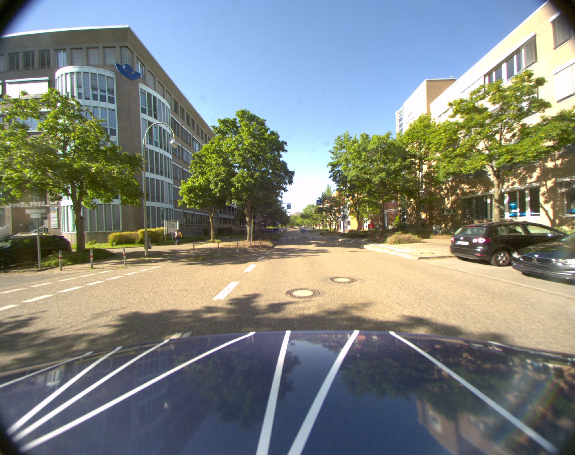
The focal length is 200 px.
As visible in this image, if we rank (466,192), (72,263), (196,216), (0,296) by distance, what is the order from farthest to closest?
(196,216) → (466,192) → (72,263) → (0,296)

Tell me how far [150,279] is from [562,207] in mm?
24562

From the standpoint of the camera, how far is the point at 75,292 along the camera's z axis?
587cm

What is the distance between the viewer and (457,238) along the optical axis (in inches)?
326

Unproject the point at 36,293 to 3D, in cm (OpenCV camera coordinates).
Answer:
(-752, 189, 602)

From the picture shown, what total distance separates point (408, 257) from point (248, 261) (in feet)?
27.2

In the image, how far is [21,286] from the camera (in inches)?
280

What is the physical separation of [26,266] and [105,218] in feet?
40.9

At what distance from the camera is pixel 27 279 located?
851 centimetres

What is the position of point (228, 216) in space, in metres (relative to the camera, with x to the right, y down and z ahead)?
(-15.94, -3.56, 53.55)

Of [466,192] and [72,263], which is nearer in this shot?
[72,263]

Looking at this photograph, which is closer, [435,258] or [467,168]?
[435,258]

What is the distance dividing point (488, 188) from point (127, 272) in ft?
91.9

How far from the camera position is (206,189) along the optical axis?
2086 centimetres

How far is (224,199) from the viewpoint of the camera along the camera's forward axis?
22.9 m

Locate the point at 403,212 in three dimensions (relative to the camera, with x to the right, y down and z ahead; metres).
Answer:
(18.67, -2.79, 32.79)

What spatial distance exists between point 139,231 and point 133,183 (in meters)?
7.84

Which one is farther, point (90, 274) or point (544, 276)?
point (90, 274)

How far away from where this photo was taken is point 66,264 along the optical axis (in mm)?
10417

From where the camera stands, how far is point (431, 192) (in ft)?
84.7

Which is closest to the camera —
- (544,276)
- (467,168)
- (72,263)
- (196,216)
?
(544,276)

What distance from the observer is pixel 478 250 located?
7.33m

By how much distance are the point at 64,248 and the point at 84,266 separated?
159 inches
